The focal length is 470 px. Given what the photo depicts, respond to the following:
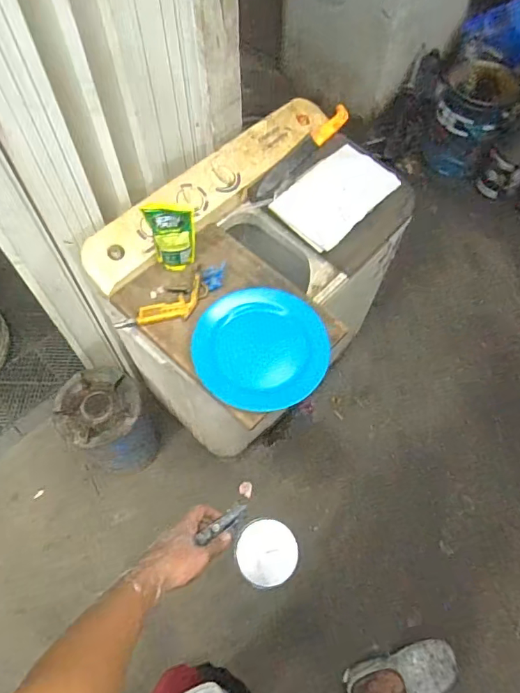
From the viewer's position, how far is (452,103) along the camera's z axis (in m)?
1.962

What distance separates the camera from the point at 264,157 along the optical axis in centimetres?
105.2

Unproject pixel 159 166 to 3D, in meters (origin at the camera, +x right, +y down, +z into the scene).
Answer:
(-0.248, -0.447, 1.162)

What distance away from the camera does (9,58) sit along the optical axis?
68.6 centimetres

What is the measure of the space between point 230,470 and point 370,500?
48.6 centimetres

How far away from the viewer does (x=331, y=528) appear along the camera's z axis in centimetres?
154.3

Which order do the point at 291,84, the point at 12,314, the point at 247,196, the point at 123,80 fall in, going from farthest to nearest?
1. the point at 291,84
2. the point at 12,314
3. the point at 247,196
4. the point at 123,80

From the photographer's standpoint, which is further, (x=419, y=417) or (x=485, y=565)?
(x=419, y=417)

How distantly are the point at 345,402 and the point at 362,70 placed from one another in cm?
142.8

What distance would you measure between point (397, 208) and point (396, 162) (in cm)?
142.3

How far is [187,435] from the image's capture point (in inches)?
58.83

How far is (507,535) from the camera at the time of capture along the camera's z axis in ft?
4.739

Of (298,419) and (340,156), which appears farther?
(298,419)

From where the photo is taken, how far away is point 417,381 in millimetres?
1661

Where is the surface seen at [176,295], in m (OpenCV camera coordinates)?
(-0.161, -0.098, 0.906)

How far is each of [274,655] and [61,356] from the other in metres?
1.190

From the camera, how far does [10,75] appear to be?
0.704 m

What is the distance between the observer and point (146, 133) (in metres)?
1.077

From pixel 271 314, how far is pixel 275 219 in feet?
0.877

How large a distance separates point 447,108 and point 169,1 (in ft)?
4.765

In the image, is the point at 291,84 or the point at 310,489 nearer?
the point at 310,489

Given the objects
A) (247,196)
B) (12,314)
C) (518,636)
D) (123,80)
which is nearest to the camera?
(123,80)

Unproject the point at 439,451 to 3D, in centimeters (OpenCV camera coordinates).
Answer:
(60.3, 35.2, 157.1)
